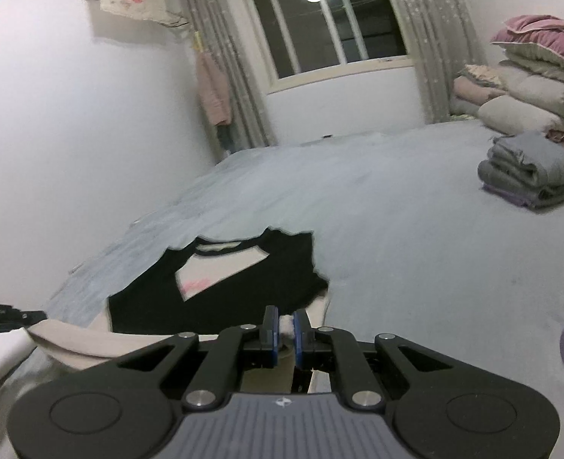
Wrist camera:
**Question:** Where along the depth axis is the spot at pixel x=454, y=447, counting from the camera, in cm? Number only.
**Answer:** 3.3

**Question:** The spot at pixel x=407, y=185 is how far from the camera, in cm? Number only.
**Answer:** 58.2

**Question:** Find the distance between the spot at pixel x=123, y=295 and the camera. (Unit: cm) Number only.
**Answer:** 43.3

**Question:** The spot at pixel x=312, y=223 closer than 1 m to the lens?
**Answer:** yes

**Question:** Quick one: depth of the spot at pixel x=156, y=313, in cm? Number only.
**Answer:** 36.4

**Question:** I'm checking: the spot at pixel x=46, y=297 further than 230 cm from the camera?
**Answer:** no

